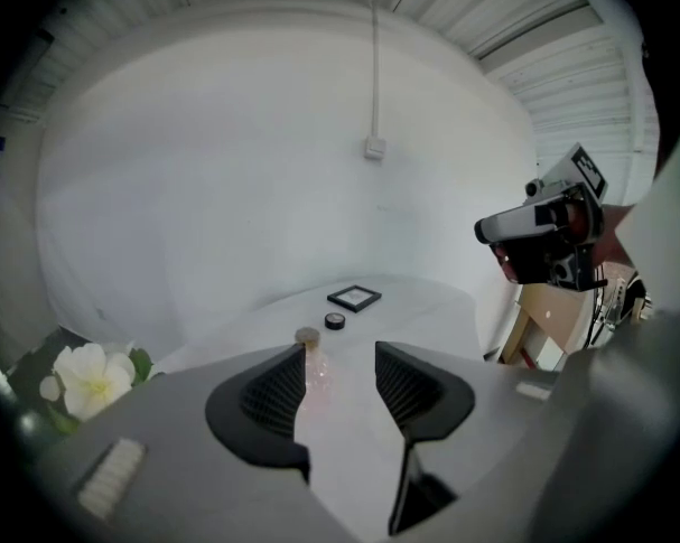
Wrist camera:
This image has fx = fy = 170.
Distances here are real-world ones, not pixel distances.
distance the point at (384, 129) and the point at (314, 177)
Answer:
43.5 centimetres
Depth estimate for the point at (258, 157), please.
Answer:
58.3 centimetres
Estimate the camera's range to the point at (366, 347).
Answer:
32.6 centimetres
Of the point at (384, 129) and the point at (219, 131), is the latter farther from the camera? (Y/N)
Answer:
N
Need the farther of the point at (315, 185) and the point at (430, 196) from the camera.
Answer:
the point at (430, 196)
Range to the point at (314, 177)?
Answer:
65.6 centimetres
